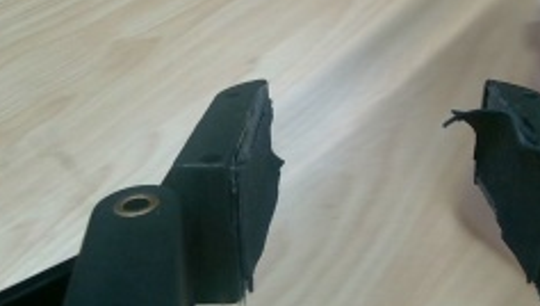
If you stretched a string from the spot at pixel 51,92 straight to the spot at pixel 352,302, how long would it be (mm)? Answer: about 224 mm
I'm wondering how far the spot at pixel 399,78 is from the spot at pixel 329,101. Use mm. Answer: about 54 mm
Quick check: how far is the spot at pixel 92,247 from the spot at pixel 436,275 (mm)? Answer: about 232 mm
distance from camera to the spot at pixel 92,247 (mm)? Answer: about 70 mm
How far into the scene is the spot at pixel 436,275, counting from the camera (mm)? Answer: about 264 mm
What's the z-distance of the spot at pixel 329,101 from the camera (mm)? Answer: about 321 mm
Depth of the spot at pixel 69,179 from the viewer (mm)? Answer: about 298 mm
